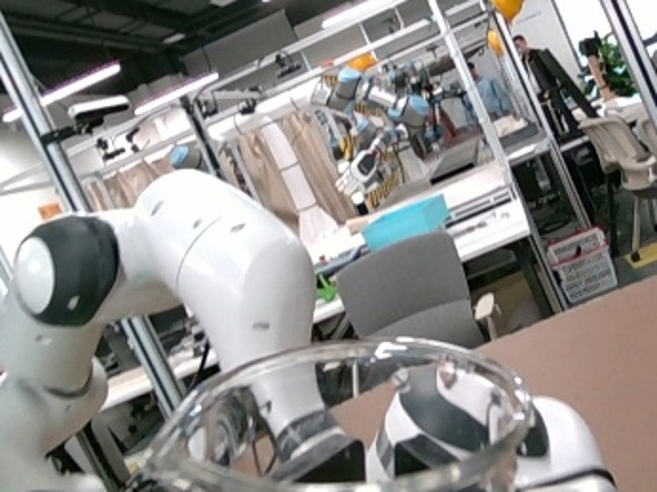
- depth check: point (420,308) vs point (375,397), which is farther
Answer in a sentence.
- My answer is point (420,308).
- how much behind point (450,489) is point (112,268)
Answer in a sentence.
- I'd say 25.6 inches.
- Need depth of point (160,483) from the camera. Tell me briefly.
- About 4.5 inches.
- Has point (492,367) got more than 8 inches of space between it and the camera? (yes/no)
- No.
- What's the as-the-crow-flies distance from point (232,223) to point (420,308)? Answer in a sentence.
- It's about 72.1 inches.
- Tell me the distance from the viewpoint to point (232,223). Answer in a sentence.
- The camera is 27.6 inches from point (232,223).
